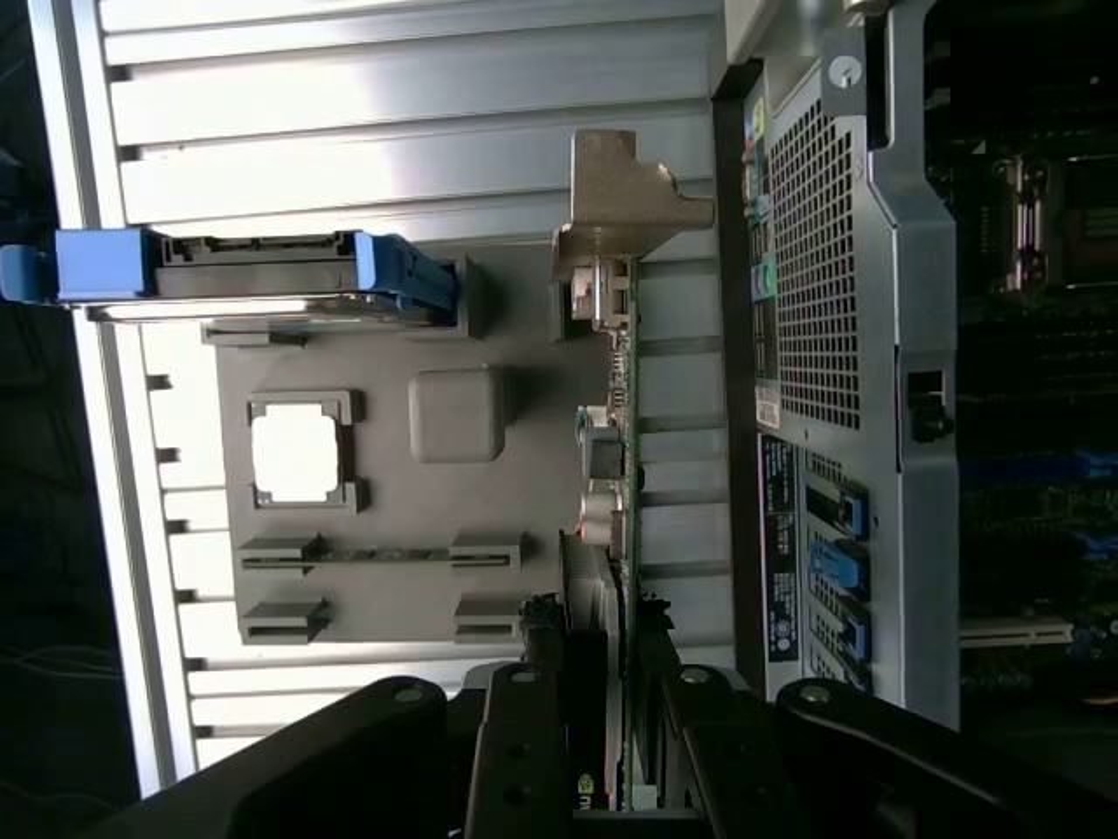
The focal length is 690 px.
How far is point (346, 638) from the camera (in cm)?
37.4
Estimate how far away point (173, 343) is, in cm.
36.8
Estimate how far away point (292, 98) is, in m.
0.352
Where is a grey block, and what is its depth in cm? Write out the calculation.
Pixel: (456, 406)
Edges: (409, 415), (503, 415)
Size in the image = 503 - 409 = 94 px
Real size ≈ 3.0 cm
Distance from the camera = focal length · real size / size in the image = 690 · 3.0 / 94 = 22.0 cm
